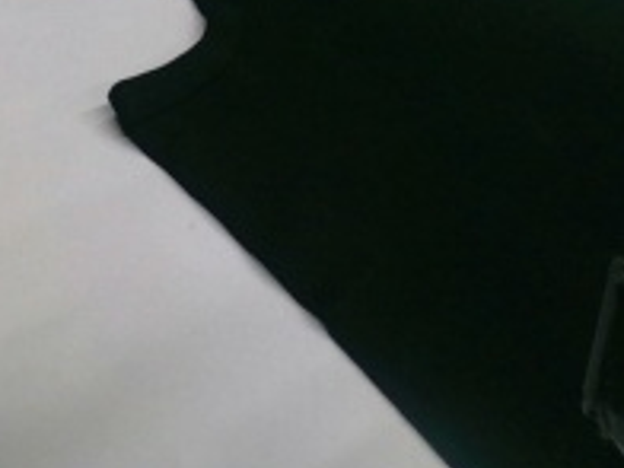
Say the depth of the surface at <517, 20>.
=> 38.5 cm.
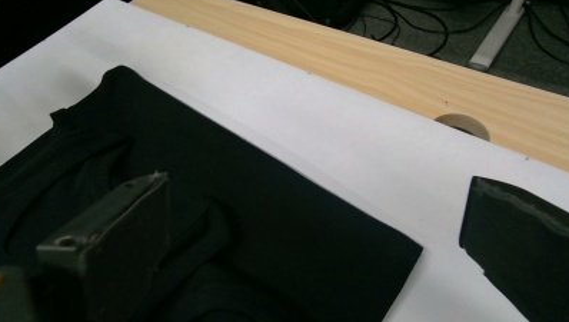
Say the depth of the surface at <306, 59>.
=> 36.3 cm.
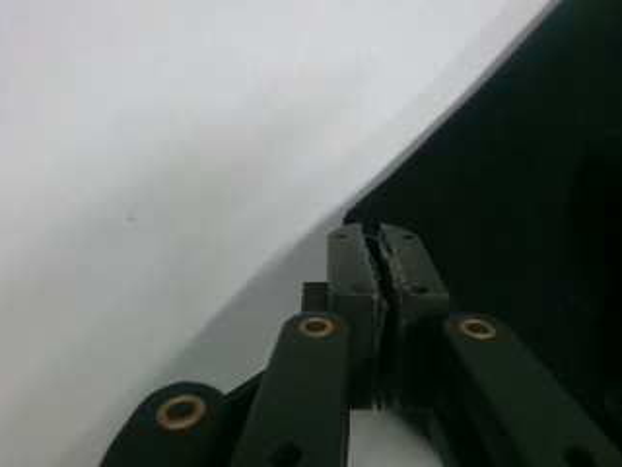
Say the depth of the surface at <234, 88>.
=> 15.4 cm.
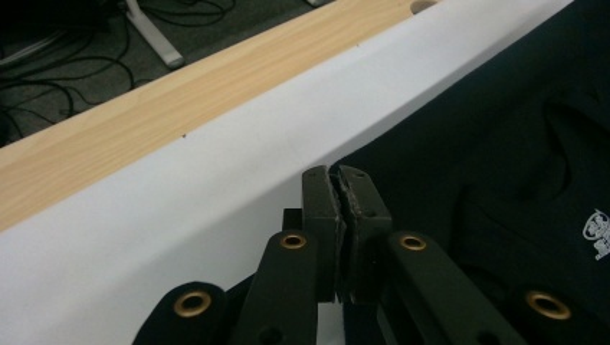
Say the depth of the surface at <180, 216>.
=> 22.5 cm.
